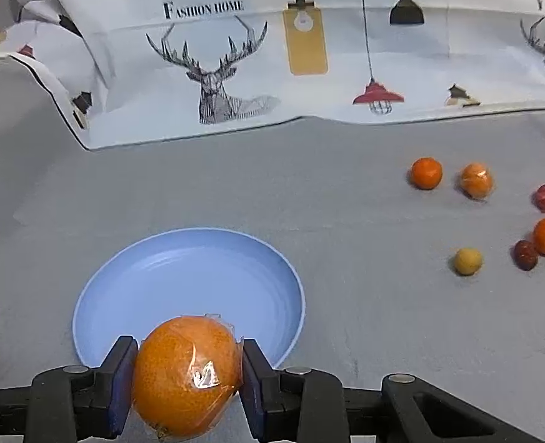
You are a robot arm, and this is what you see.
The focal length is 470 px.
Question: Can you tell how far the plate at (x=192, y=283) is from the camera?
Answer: 0.429 m.

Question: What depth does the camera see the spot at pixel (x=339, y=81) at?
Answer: 0.709 m.

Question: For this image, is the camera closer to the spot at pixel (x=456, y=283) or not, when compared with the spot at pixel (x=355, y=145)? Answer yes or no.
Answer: Yes.

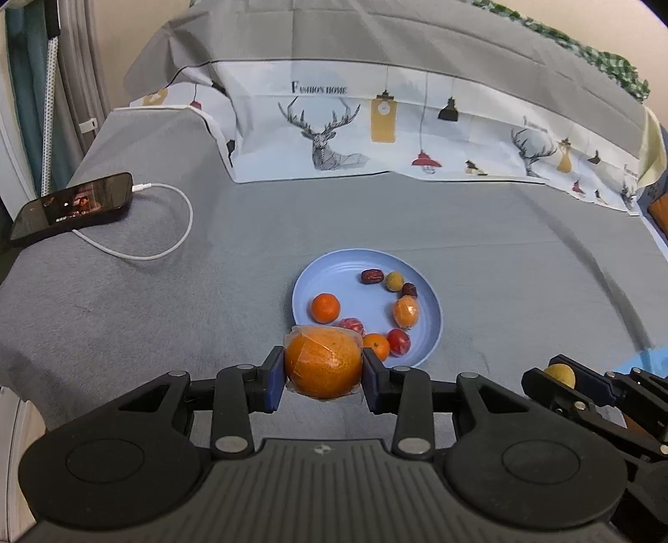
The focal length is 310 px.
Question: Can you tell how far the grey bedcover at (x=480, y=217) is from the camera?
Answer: 0.578 m.

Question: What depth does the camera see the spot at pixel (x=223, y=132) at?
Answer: 0.538 m.

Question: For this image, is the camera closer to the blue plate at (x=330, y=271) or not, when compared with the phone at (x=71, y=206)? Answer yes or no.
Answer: No.

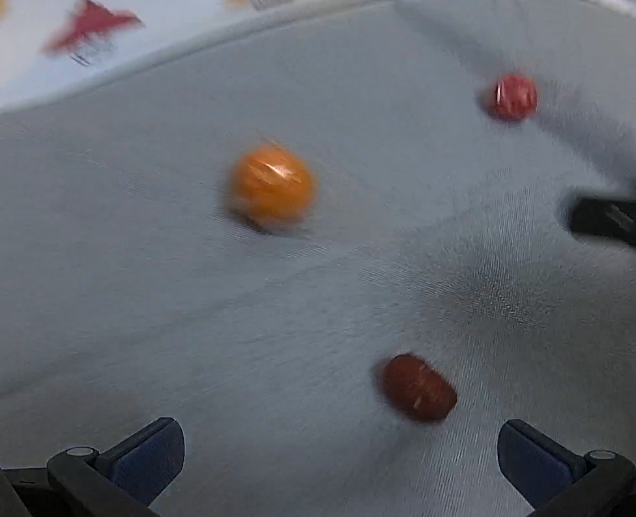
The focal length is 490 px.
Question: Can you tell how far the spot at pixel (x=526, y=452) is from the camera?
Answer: 0.110 m.

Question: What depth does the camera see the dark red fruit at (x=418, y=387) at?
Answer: 0.187 m.

